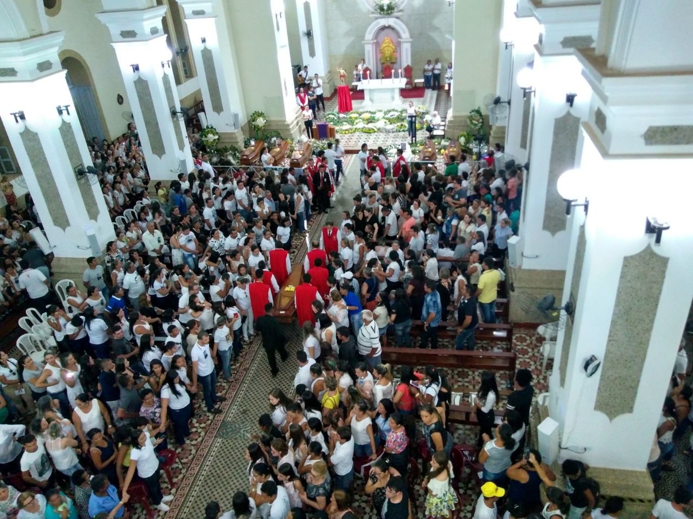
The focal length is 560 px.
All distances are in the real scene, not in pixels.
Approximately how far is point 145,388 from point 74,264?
4152mm

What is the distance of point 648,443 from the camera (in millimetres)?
4648

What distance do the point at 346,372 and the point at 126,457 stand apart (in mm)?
2208

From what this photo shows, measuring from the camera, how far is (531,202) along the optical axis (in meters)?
6.86

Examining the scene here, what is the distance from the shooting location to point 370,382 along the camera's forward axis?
5445 millimetres

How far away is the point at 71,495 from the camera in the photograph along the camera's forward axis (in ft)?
18.6

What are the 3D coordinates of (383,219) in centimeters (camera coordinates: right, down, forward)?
(62, -67, 920)

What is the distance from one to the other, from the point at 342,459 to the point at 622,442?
2.38 meters

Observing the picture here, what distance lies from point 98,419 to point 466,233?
5.35 metres

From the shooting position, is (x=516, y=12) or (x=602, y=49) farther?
(x=516, y=12)

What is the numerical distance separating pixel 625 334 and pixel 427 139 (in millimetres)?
11138

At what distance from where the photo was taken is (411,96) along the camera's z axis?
62.0 ft

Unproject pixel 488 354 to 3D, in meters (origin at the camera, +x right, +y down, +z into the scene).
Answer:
(1.68, 1.12, 6.57)

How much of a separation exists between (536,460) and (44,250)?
26.7 ft

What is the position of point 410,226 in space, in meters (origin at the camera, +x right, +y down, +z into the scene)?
(0.96, -0.49, 8.32)

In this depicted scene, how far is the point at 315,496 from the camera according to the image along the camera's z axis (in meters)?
4.76

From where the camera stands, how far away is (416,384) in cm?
554

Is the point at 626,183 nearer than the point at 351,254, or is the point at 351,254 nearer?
the point at 626,183

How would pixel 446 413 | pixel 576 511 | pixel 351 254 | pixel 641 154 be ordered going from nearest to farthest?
1. pixel 641 154
2. pixel 576 511
3. pixel 446 413
4. pixel 351 254

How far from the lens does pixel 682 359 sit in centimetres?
561

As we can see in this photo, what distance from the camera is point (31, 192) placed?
339 inches

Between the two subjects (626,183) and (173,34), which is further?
(173,34)

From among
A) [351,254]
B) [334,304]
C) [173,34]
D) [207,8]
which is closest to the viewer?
[334,304]
